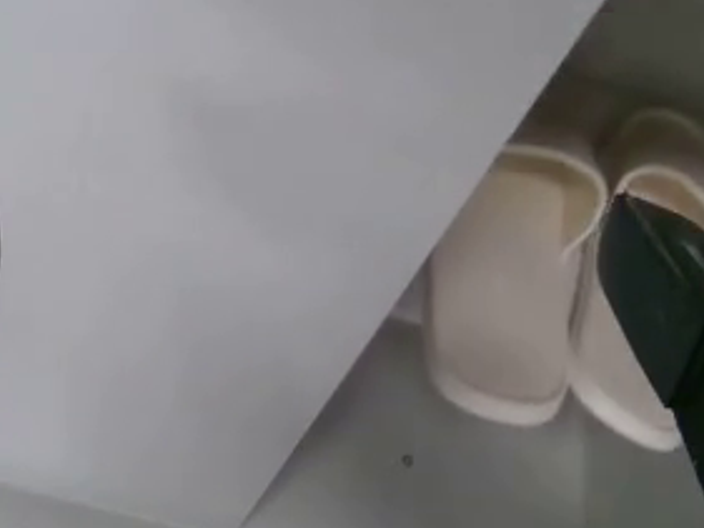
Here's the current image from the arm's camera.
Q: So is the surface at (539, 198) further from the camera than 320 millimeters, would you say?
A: Yep.
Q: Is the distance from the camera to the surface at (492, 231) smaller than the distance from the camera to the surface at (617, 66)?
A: Yep.
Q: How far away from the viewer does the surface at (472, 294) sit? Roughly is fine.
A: Maybe 385 millimeters.
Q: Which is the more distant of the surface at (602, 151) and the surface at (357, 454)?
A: I'd go with the surface at (357, 454).
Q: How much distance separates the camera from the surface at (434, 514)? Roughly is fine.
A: I'd say 553 millimeters.
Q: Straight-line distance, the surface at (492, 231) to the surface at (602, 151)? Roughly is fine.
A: Roughly 85 millimeters.
